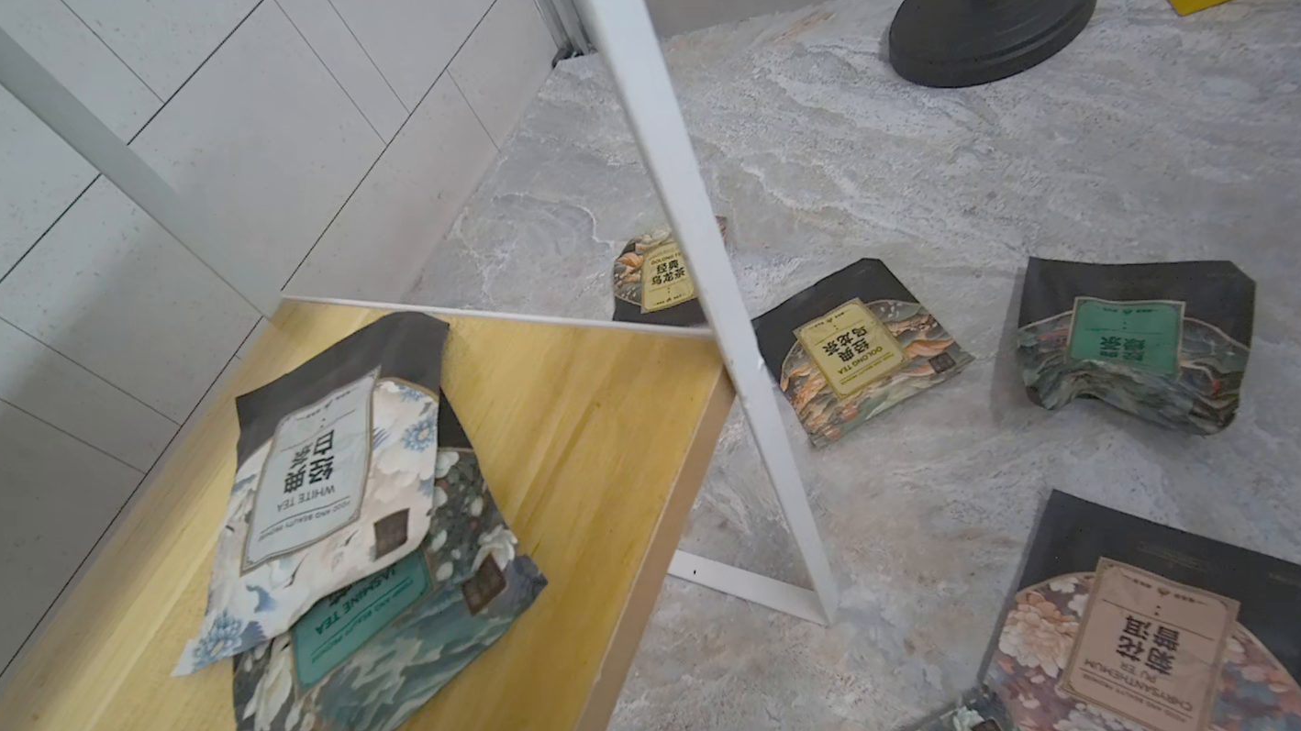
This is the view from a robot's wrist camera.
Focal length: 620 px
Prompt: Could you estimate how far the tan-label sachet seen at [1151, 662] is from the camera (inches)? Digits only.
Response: 8.0

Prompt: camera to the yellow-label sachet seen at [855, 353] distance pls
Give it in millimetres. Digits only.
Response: 304

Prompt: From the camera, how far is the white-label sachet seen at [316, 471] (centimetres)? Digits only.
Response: 15.7

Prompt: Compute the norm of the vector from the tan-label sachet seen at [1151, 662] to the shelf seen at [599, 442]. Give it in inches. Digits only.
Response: 8.1

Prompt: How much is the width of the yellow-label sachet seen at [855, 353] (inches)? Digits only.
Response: 1.5

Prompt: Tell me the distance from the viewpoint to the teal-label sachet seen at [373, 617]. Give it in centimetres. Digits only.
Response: 12.9

